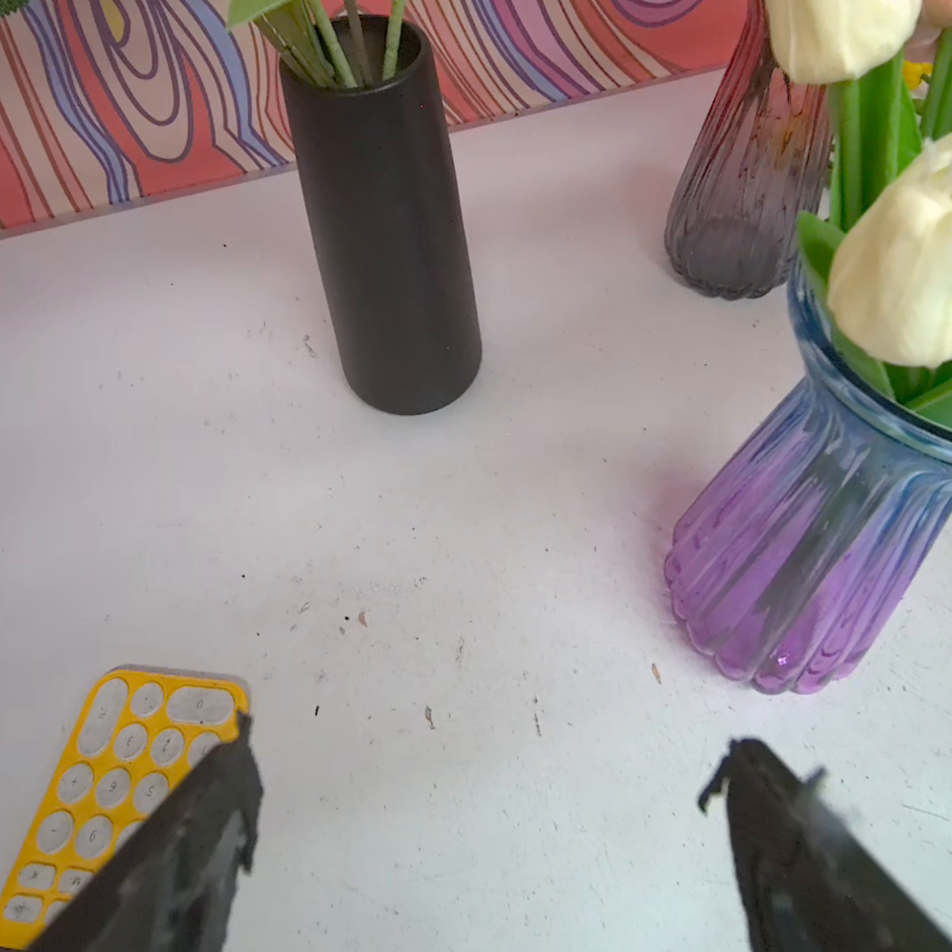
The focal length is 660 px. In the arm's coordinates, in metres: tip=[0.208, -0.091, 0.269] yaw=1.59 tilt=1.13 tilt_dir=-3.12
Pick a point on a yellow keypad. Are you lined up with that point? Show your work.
Yellow keypad: pixel (134, 769)
Going straight down, the gripper lands at: (487, 904)
Offset right in the picture ≈ -0.176 m
Offset up in the picture ≈ 0.052 m
Picture right, in the arm's axes = (cos(yaw), sin(yaw)) = (cos(1.59), sin(1.59)) = (-0.019, 1.000)
Picture up, in the arm's axes = (-sin(yaw), cos(yaw)) = (-1.000, -0.019)
Move = offset right * picture right + offset up * picture up = -0.176 * (-0.019, 1.000) + 0.052 * (-1.000, -0.019) = (-0.049, -0.177) m
Target = tip + move = (0.208, -0.091) + (-0.049, -0.177) = (0.159, -0.268) m
Distance to move = sqrt((-0.049)^2 + (-0.177)^2) = 0.184 m
Lined up (within 0.02 m)? 0.184 >= 0.02, so no
